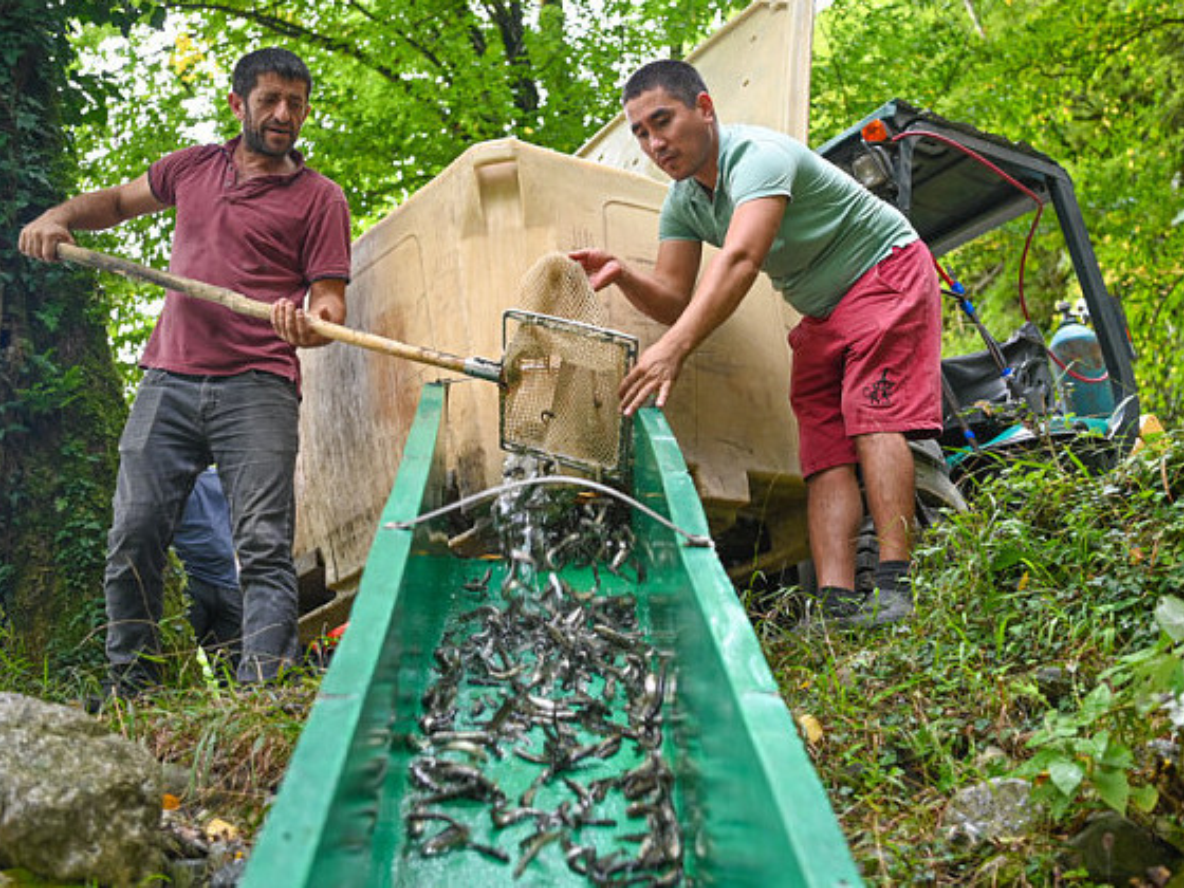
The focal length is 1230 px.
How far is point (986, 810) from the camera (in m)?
2.658
